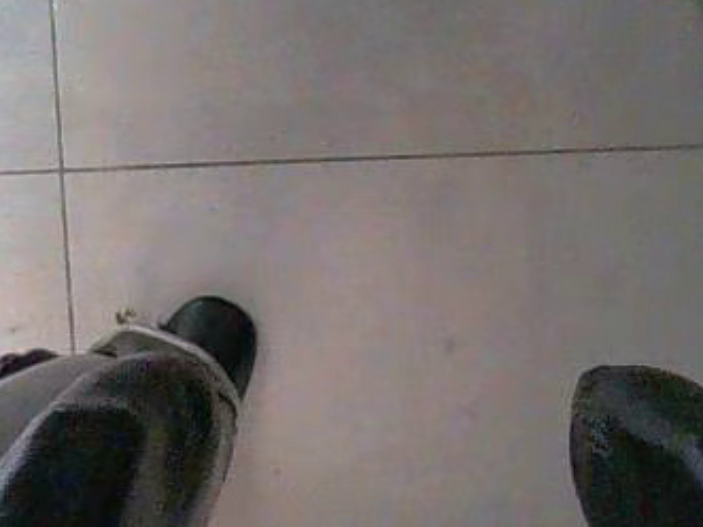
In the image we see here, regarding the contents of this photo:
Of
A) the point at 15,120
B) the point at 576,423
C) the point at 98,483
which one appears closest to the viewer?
the point at 98,483

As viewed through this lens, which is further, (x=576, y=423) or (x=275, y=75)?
(x=275, y=75)

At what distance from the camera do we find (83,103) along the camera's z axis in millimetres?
602

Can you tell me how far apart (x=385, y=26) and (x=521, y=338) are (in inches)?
9.73

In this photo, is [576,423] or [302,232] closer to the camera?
[576,423]

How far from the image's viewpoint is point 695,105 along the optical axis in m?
0.667

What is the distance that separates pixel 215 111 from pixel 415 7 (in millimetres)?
161

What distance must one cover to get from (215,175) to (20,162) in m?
0.135

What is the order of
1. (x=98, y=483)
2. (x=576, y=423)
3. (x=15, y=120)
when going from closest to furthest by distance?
(x=98, y=483)
(x=576, y=423)
(x=15, y=120)

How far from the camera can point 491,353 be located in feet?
2.108

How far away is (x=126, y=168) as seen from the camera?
1.993 feet

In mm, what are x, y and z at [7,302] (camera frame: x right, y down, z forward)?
(-244, 28, 599)

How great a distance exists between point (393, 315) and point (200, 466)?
1.770ft

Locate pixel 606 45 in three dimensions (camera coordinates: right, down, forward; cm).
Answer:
(18.7, -15.9, 65.6)

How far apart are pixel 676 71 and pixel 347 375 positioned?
0.335 m

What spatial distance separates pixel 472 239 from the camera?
0.642m

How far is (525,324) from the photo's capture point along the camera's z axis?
0.646 meters

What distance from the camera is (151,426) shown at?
0.079m

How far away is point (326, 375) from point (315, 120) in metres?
0.184

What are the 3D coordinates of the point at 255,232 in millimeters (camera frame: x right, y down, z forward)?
(-69, -22, 621)

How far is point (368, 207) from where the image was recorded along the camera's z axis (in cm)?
63.1

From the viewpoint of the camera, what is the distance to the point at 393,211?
0.634m
